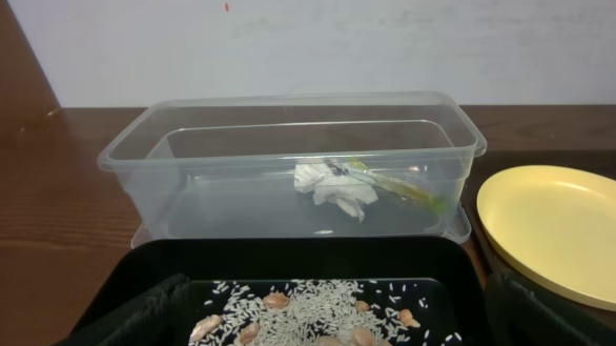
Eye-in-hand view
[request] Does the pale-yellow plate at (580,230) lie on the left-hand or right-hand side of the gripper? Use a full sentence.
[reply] With the gripper as reference, the pale-yellow plate at (580,230) sits to the right.
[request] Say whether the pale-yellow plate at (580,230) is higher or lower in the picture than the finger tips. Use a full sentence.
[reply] The pale-yellow plate at (580,230) is higher in the picture.
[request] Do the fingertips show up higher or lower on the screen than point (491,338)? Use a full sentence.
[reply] The fingertips are higher in the frame.
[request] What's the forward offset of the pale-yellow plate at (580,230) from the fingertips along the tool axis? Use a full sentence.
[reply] To be level with the pale-yellow plate at (580,230), the gripper must still advance 19.8 cm.
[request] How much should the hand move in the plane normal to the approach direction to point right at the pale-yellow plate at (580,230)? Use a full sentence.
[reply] The sideways and vertical offset from the gripper's axis to the pale-yellow plate at (580,230) is 23.4 cm to the right and 12.4 cm down.
